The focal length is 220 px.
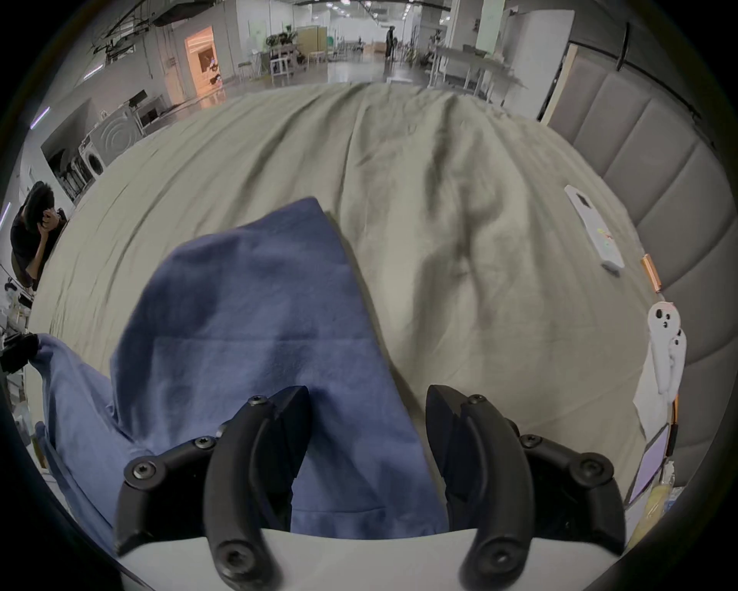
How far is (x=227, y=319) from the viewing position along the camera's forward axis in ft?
0.426

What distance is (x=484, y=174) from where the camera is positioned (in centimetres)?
19.3

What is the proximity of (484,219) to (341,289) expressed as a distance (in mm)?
132

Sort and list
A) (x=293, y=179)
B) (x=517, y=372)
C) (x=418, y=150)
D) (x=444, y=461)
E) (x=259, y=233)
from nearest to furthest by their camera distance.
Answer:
(x=444, y=461) < (x=517, y=372) < (x=259, y=233) < (x=293, y=179) < (x=418, y=150)

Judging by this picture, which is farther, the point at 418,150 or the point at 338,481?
the point at 418,150

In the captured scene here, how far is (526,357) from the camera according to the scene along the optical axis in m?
0.112

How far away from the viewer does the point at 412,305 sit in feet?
0.407

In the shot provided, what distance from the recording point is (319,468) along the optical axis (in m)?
0.094

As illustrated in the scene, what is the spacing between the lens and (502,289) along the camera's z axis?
0.434 ft

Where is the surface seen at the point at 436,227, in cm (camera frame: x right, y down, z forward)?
(4.9, -5.1, 15.1)

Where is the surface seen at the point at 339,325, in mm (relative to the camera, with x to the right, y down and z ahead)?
(-17, 17, 122)

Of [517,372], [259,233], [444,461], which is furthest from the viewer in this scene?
[259,233]

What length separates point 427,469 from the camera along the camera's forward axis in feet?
0.299

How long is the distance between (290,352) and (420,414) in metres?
0.081

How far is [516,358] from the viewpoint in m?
0.112

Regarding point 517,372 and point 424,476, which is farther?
point 517,372

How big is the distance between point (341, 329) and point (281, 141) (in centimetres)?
24.4

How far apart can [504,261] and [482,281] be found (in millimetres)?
31

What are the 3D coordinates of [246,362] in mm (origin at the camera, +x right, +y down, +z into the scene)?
(-75, 41, 117)

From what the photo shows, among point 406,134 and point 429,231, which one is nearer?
point 429,231

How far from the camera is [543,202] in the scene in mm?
184

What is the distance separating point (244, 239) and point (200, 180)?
0.149m

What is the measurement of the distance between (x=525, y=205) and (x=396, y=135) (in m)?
0.171
